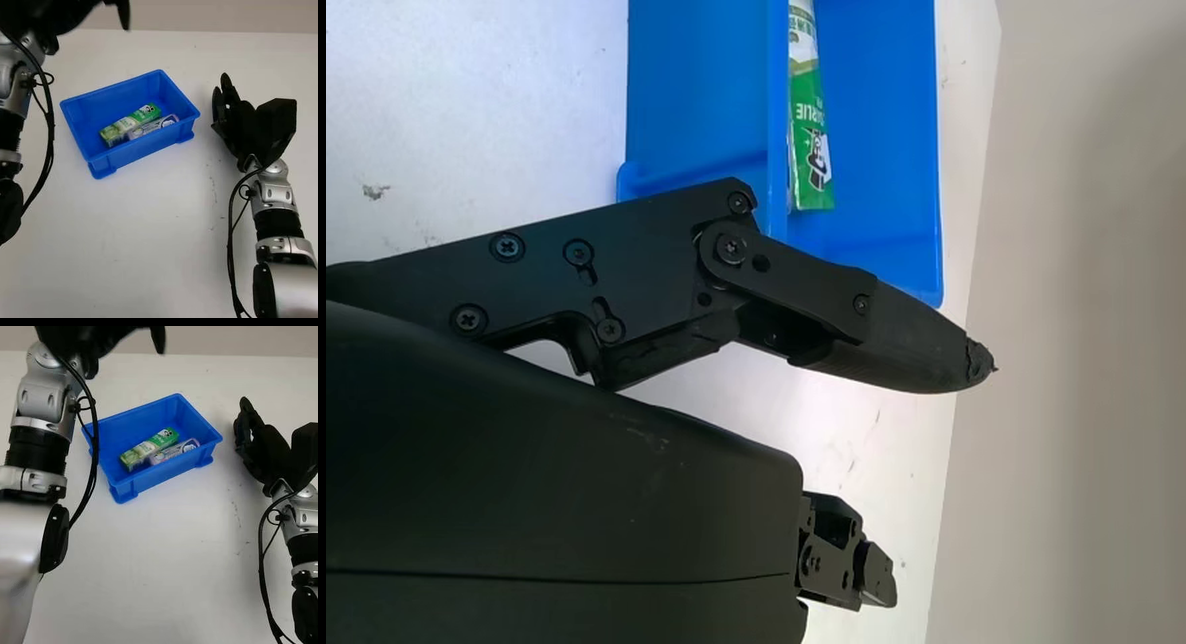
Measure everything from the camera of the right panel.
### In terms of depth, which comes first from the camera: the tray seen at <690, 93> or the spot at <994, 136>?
tray seen at <690, 93>

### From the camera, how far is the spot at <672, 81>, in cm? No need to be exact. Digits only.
19

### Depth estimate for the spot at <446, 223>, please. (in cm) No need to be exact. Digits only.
15

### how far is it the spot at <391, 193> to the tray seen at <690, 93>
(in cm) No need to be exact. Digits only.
10

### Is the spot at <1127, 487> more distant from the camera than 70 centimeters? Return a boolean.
false

